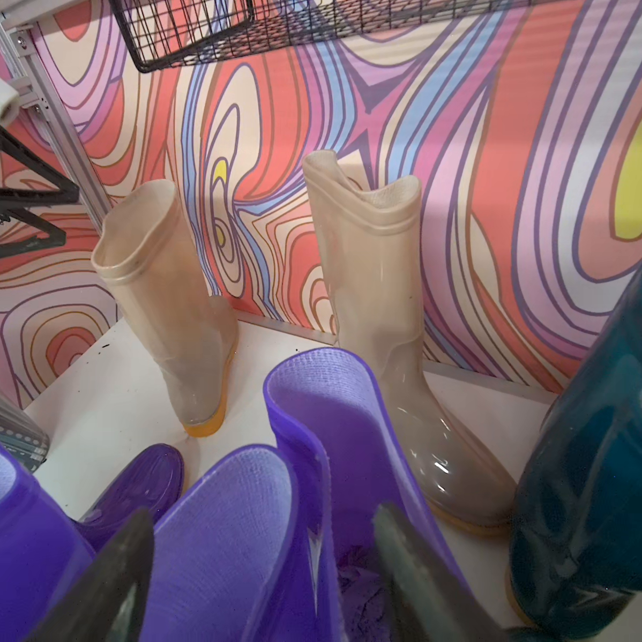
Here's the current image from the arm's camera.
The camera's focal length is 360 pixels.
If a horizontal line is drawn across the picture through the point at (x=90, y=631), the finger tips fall above it.
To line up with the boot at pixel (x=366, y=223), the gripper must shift right.
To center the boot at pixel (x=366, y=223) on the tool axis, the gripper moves 6.7 cm right and 3.1 cm up.
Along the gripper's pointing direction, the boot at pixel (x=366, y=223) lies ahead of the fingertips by 19.5 cm.
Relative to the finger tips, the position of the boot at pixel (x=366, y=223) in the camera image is higher.
